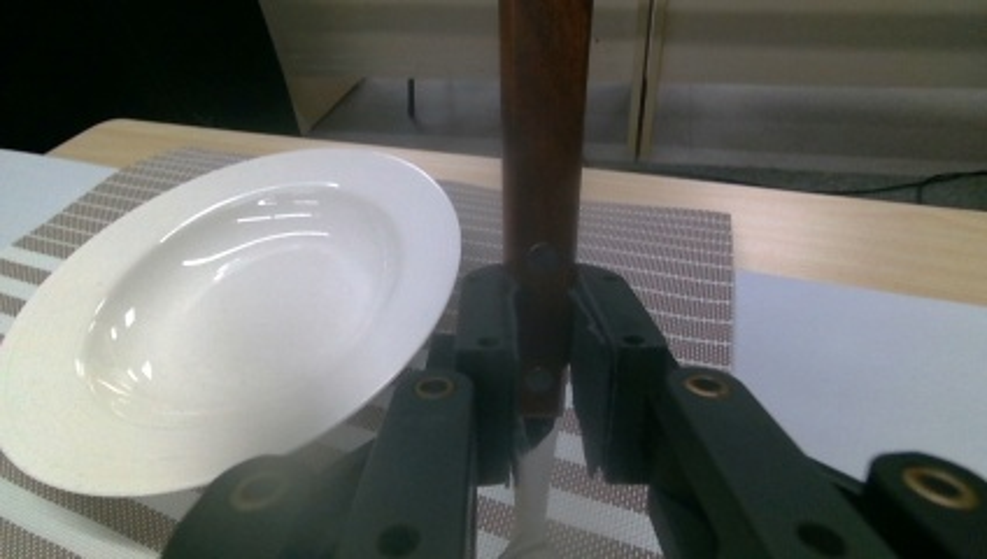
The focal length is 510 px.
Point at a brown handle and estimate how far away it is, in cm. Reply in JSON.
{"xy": [543, 24], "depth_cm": 7.4}
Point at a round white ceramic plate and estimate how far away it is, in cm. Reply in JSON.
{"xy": [233, 315], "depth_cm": 26.1}
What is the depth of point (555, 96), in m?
0.075
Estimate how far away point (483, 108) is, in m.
1.810
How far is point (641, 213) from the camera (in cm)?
30.3
